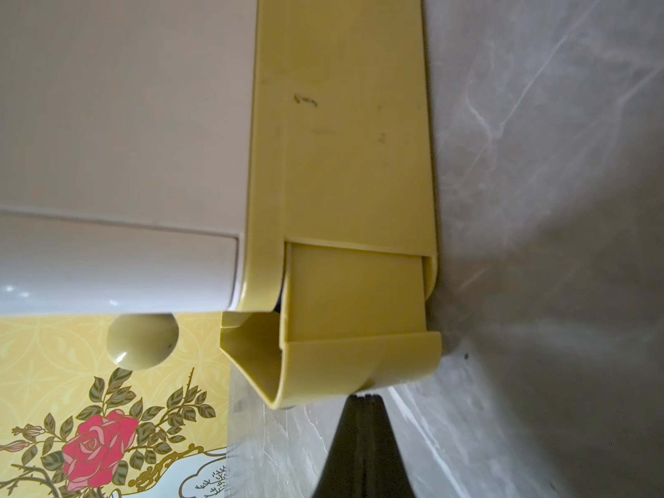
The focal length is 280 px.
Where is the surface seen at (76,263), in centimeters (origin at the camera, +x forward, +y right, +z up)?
(6.9, -5.7, -0.3)

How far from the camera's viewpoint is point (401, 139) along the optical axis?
4.35 inches

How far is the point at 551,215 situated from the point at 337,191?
0.217 feet

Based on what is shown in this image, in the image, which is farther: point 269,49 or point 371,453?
point 269,49

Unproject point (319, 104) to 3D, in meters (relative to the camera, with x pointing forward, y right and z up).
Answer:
(0.097, -0.004, 0.046)

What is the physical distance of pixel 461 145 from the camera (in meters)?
0.110

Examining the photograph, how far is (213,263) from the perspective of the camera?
0.078 metres

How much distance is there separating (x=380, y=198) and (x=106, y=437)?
79.0 cm

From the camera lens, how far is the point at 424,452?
117 millimetres

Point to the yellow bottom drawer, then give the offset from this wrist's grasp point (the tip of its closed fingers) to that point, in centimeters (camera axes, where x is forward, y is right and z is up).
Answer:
[357, 362], offset (-0.4, -0.1, 1.7)

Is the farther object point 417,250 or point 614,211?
point 417,250

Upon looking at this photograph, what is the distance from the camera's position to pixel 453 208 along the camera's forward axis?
111 millimetres

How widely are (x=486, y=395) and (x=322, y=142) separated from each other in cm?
9.9

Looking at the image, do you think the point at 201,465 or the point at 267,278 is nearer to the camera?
the point at 267,278

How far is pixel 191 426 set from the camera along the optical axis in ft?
2.209

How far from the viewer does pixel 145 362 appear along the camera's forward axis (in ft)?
0.471

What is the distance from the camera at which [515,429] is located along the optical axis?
83 mm

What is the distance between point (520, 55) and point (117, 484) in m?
0.874
